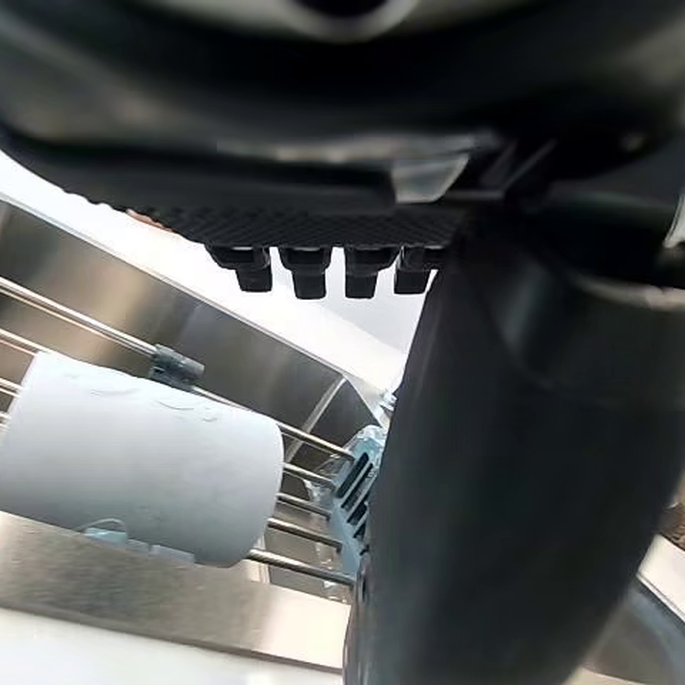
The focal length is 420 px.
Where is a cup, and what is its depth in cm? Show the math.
Position in the image: (130, 457)
Edge pixels: (5, 425), (274, 500)
Span in pixels = sqrt((274 - 5)^2 + (500 - 425)^2) = 279 px
Physical span ≈ 10.1 cm
Distance = focal length * physical span / span in pixels = 420 * 10.1 / 279 = 15.2 cm
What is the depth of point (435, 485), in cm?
6.0
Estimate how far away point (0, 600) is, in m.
0.11
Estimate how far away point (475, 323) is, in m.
0.05
